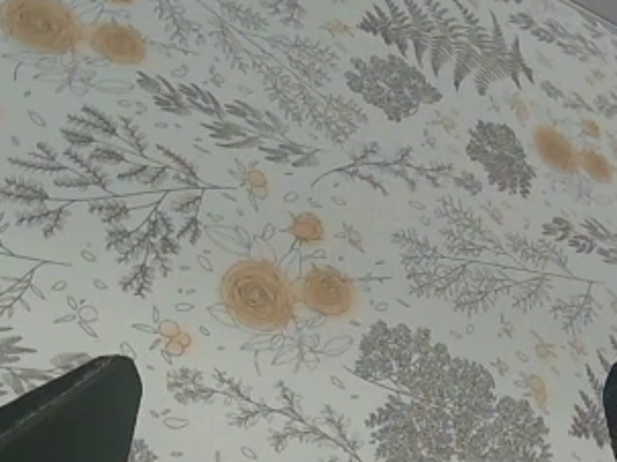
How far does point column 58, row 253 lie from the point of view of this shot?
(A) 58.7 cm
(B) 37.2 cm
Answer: B
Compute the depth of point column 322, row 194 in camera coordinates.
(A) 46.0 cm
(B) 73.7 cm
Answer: A
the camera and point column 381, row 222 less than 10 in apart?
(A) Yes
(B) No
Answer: B
